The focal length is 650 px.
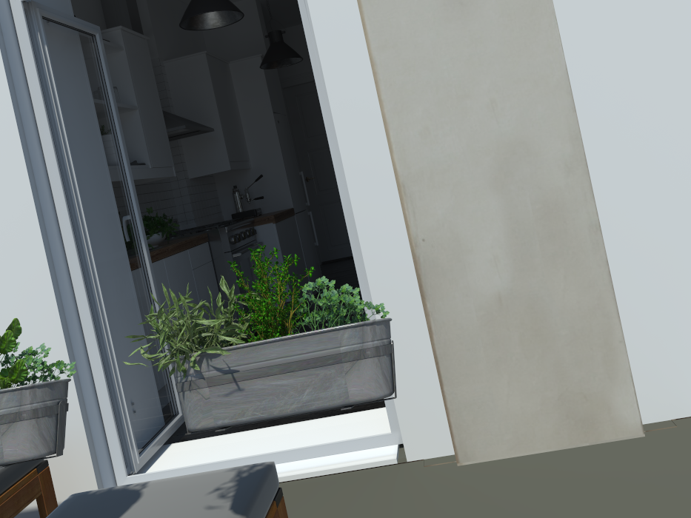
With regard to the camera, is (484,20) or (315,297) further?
(315,297)

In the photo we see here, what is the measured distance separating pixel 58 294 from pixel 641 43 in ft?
7.73

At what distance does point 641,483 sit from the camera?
2010 mm

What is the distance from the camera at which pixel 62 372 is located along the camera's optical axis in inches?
62.2

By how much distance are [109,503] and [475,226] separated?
1.36 m

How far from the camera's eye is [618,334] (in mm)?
2234

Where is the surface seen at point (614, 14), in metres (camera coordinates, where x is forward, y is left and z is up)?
(2.15, -0.93, 0.84)

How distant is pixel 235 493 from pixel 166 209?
13.3 feet

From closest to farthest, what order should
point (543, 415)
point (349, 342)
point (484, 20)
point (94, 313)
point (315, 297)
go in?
point (349, 342) → point (484, 20) → point (543, 415) → point (94, 313) → point (315, 297)

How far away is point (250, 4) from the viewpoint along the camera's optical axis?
6.58m

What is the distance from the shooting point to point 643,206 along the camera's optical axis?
88.3 inches

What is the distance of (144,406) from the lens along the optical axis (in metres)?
8.81

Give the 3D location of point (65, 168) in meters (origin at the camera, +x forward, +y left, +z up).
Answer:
(2.69, 1.16, 0.38)

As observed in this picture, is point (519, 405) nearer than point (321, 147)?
Yes

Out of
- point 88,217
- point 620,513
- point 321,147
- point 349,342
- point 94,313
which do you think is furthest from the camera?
point 88,217

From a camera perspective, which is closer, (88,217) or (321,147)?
(321,147)

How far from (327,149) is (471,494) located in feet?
21.7

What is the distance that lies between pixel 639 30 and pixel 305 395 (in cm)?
171

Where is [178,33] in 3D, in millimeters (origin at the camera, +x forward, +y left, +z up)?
(5988, 1578, 2125)

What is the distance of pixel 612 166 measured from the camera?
223cm

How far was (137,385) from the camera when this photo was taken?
29.4ft

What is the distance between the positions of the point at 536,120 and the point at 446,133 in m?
0.30

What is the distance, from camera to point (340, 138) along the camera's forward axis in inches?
92.3
